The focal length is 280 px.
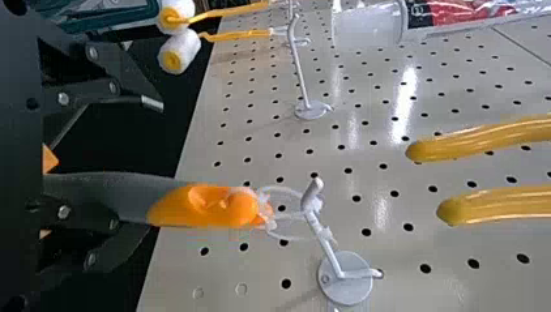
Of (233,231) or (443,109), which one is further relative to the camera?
(443,109)

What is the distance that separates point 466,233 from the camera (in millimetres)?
185

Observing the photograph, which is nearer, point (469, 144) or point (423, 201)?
point (469, 144)

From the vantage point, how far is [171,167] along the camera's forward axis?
32.5 centimetres

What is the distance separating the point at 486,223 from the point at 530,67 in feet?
0.76

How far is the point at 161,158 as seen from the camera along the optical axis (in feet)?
1.12

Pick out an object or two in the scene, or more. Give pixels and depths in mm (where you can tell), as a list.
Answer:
- handle (212, 206)
- hook (315, 225): 124 mm

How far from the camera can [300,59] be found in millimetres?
396

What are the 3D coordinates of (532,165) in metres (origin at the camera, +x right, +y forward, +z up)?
(0.199, 0.215, -0.007)

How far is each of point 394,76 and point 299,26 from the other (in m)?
0.22

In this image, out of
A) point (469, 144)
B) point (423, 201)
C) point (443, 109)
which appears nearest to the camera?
point (469, 144)

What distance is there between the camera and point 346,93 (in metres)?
0.32

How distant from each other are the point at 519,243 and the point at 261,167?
190mm

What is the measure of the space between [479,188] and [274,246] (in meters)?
0.16

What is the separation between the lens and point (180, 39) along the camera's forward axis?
1.240ft

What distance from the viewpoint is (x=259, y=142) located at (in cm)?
28.0

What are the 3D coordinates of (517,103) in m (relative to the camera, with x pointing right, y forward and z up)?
(0.235, 0.269, 0.051)

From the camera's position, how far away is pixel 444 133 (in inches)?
9.93
